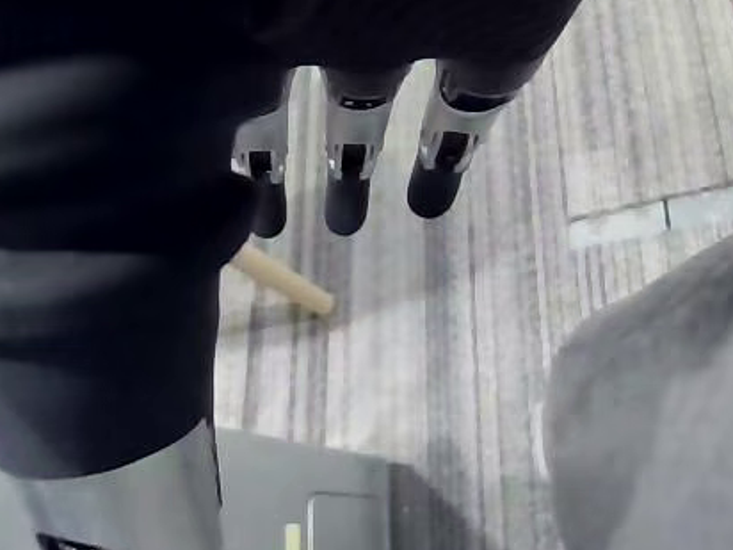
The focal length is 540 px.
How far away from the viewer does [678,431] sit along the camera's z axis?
7.38 inches

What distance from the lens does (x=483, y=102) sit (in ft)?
0.43

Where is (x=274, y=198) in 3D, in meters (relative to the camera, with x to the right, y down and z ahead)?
(-0.028, -0.023, 0.164)

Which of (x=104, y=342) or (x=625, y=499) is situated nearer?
(x=104, y=342)

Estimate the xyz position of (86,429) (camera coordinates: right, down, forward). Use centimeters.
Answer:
(-2.9, 1.6, 5.0)

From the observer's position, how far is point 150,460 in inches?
2.17

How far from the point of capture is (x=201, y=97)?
0.05 meters

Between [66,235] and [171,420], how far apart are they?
24 millimetres

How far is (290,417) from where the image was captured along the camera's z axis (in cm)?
49.4

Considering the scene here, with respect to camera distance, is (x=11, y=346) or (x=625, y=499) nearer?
(x=11, y=346)

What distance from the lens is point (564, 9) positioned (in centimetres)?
8.2

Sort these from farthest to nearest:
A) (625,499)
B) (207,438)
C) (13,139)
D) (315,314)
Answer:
(315,314) > (625,499) > (207,438) > (13,139)

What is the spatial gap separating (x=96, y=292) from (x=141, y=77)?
0.02m

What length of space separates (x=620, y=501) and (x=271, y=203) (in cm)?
17.7

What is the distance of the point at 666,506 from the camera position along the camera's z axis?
0.19 meters

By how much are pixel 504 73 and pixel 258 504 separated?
0.25m

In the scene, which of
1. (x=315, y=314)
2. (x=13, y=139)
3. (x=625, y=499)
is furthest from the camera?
(x=315, y=314)

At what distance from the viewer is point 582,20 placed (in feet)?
1.65

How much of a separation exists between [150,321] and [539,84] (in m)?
0.51

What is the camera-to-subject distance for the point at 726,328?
177 millimetres

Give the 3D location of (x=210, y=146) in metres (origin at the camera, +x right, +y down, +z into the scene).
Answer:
(-0.015, -0.012, 0.051)

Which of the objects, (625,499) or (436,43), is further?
(625,499)

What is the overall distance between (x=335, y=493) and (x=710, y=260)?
242 millimetres
